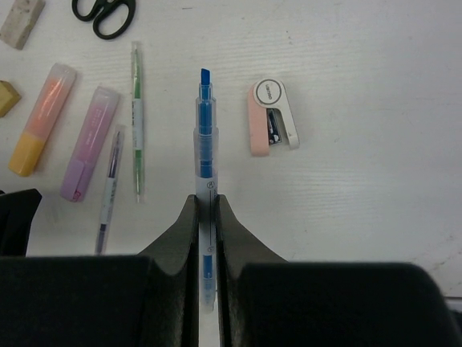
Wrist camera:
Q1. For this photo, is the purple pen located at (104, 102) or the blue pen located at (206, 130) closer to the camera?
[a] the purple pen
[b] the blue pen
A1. b

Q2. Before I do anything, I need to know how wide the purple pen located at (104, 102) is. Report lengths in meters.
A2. 0.022 m

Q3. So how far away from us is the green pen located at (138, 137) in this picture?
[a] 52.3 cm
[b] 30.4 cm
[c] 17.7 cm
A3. b

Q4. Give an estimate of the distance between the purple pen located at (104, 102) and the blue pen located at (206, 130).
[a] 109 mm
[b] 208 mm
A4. b

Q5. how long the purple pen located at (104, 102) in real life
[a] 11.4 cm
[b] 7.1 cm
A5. a

